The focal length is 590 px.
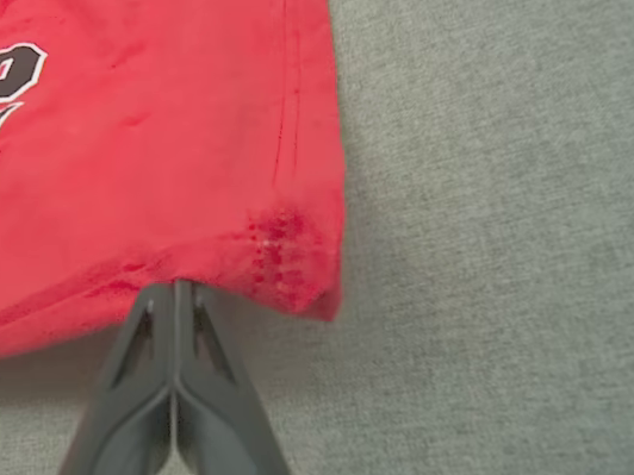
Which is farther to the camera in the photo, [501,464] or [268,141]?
[268,141]

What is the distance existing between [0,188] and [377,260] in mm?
154

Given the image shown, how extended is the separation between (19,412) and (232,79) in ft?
0.47

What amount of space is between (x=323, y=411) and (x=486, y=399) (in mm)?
38

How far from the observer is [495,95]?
0.635 ft

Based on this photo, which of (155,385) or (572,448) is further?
(572,448)

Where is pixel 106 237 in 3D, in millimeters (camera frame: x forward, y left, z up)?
(189, 69, 0)

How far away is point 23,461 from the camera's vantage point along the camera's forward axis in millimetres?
173

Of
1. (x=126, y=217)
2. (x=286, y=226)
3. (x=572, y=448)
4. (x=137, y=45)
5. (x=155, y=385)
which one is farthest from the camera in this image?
(x=137, y=45)

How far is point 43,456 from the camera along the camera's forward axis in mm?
172

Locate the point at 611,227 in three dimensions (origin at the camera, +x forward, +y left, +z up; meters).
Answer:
(0.164, -0.069, 0.002)

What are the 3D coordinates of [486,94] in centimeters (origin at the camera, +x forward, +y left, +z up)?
(19.4, -4.8, 4.2)

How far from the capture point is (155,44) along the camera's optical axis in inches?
9.82

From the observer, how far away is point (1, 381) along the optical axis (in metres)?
0.19

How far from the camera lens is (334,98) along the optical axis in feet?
0.67

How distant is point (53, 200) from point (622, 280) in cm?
17.5

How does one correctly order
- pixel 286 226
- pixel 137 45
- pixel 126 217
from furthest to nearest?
1. pixel 137 45
2. pixel 126 217
3. pixel 286 226

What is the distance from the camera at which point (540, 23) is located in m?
0.20

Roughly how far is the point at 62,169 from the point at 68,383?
86mm

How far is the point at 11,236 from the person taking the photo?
0.20m

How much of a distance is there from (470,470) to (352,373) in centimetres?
3.4

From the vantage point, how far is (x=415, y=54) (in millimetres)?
211

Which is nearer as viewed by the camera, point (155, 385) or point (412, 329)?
point (155, 385)
